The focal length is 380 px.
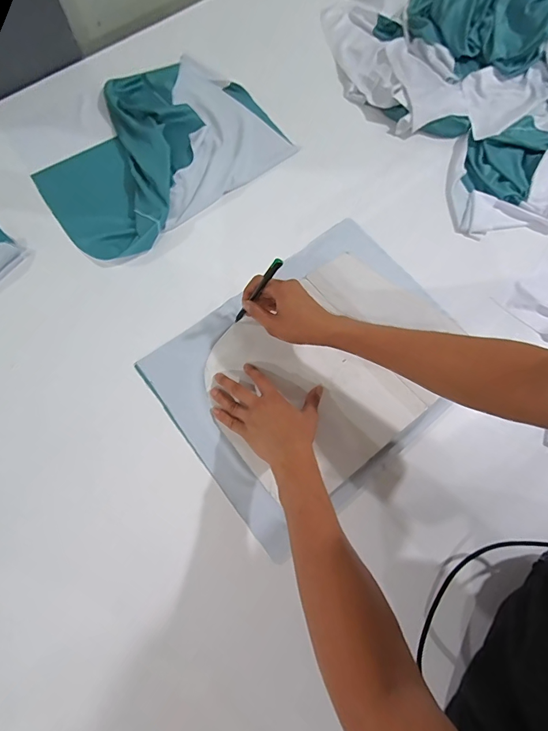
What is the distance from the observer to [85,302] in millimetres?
632

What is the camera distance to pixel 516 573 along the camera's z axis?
0.498 meters

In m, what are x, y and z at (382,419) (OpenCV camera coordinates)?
(0.157, 0.078, 0.558)

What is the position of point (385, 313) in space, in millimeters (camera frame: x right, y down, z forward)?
(180, -84, 622)

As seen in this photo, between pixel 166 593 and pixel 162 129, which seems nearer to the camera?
pixel 166 593

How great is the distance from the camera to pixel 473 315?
635 millimetres

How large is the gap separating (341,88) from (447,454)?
0.740 metres

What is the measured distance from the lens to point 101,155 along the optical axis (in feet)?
2.370

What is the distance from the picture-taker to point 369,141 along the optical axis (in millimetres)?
753

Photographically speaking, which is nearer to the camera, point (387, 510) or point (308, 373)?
point (387, 510)

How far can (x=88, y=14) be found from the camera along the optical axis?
0.912 metres

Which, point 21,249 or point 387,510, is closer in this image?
point 387,510

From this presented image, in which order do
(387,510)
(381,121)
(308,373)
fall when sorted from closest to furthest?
1. (387,510)
2. (308,373)
3. (381,121)

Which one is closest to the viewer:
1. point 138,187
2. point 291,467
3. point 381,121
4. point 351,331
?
point 291,467

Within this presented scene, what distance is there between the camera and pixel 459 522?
0.525 metres

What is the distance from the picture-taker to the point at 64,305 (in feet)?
2.045

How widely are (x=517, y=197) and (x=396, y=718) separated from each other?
77.5 cm

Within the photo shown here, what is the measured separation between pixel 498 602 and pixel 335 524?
0.292m

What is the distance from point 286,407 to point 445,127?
2.095 feet

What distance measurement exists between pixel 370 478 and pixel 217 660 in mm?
294

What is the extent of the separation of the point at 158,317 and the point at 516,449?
0.600 meters

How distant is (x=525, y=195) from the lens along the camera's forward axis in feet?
2.271

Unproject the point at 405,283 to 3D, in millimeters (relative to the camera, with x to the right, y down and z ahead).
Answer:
(218, -137, 638)
